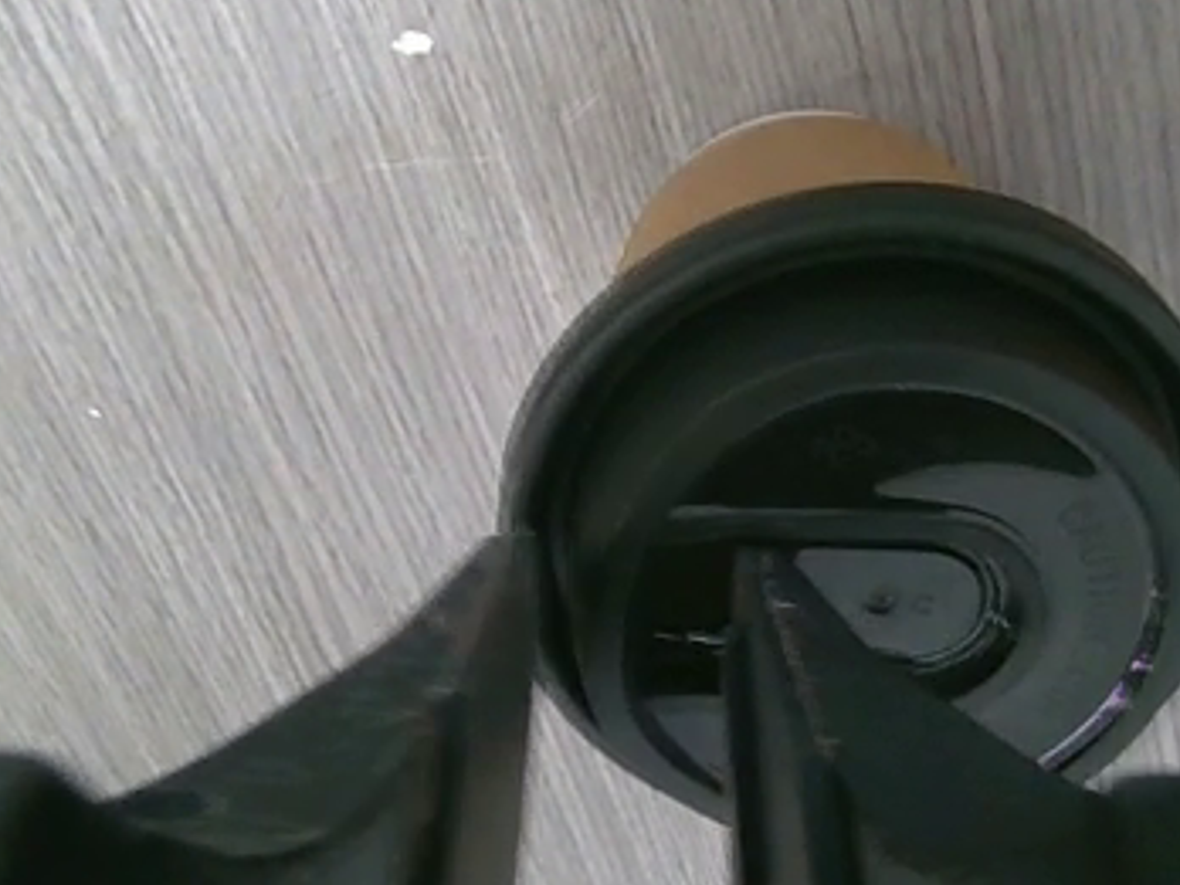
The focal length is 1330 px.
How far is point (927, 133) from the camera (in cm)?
22.8
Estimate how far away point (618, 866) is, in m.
0.310
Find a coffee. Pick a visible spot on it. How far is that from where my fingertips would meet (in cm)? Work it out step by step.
Where the fingertips would meet: at (631, 569), depth ≈ 14.9 cm
Coffee: at (923, 445), depth ≈ 13.7 cm
Ahead = object depth - fingertip depth = 13.7 - 14.9 = -1.2 cm
Right of the fingertips ≈ 3.0 cm
Down from the fingertips ≈ -1.4 cm
Distance = sqrt(ahead^2 + right^2 + down^2) = sqrt((-1.2)^2 + 3.0^2 + (-1.4)^2) = 3.5 cm
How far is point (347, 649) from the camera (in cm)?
28.0
